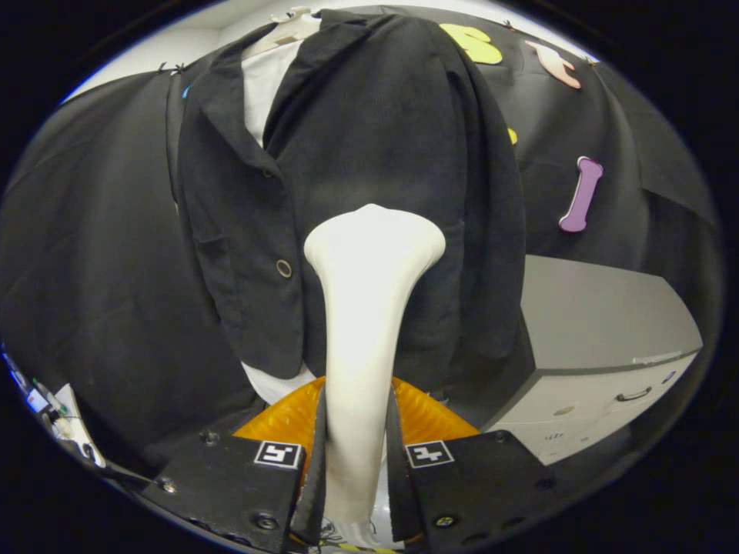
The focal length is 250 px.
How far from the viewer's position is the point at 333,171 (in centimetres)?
21.7

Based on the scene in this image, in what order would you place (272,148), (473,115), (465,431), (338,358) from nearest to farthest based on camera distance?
(465,431), (338,358), (473,115), (272,148)

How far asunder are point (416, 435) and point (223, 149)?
1.079 feet

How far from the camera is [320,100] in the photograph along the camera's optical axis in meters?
0.183

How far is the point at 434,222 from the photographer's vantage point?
0.219m

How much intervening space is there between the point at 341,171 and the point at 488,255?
0.566 ft

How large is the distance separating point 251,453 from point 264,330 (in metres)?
0.286

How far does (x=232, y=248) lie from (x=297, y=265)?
9.7cm

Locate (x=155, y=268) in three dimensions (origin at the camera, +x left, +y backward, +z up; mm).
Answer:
(805, -673, 40)

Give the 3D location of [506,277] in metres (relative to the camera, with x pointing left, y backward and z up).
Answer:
(-0.139, -0.225, 0.000)

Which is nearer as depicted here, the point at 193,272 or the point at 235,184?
the point at 235,184

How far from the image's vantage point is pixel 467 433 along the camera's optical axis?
7.6 centimetres

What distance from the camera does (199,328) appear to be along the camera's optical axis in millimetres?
905

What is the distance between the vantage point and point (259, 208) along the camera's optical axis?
246 millimetres

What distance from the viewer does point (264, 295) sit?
294 mm

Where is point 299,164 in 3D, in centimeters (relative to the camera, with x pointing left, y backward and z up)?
(6.9, -21.9, 13.1)

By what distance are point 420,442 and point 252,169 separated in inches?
11.50

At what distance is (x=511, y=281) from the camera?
0.731ft

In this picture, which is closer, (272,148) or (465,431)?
(465,431)

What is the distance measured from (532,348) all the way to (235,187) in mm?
393

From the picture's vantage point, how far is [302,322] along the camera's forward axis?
29.2 centimetres

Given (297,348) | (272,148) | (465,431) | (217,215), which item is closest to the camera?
(465,431)
